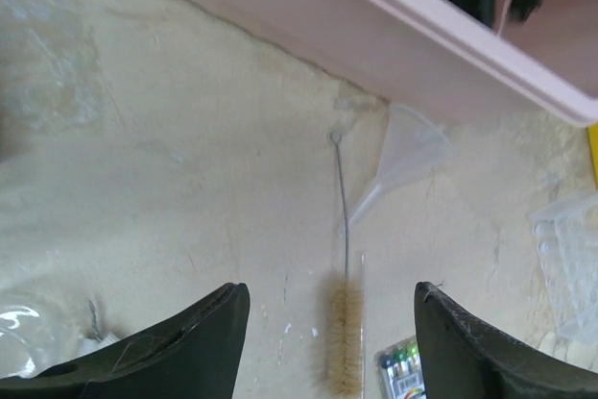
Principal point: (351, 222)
With axes x right, y down, z forward, give the vector in metres that goes from the camera to the translucent funnel.
Answer: (0.055, -0.062, 0.346)
